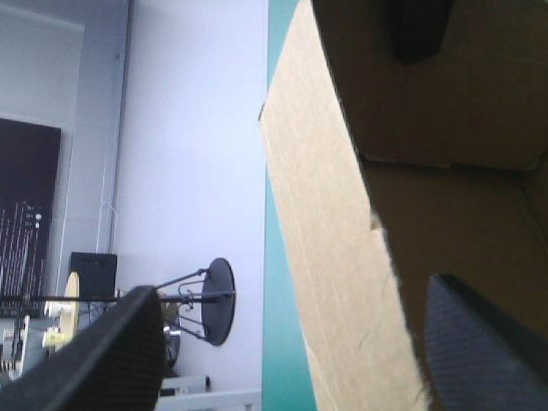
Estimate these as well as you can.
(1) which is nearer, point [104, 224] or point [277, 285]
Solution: Point [277, 285]
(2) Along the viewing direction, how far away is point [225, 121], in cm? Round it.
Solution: 349 cm
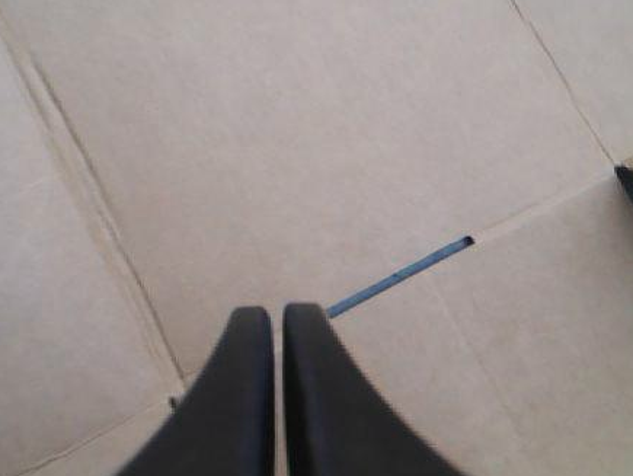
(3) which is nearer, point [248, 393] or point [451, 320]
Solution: Point [248, 393]
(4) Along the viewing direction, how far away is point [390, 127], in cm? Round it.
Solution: 26 cm
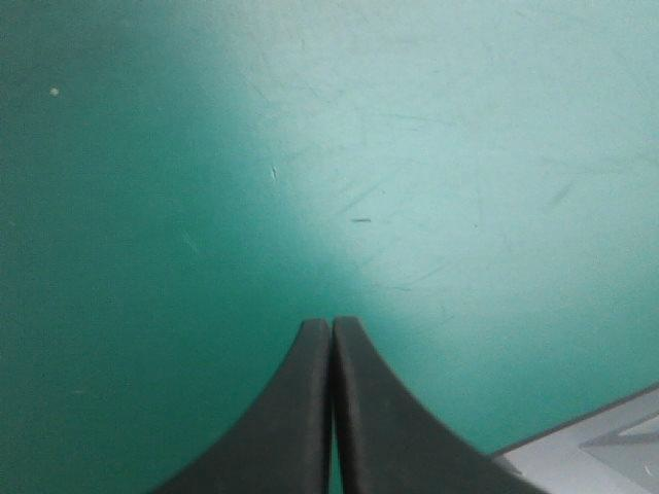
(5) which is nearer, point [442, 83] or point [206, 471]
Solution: Point [206, 471]
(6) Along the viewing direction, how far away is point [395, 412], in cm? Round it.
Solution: 8 cm
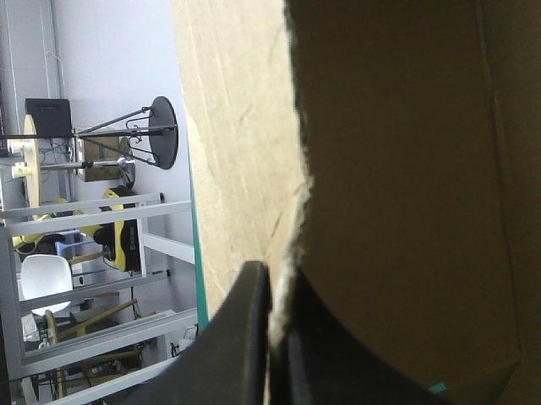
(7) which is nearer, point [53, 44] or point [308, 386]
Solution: Point [308, 386]
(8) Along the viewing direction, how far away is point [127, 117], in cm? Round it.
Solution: 343 cm
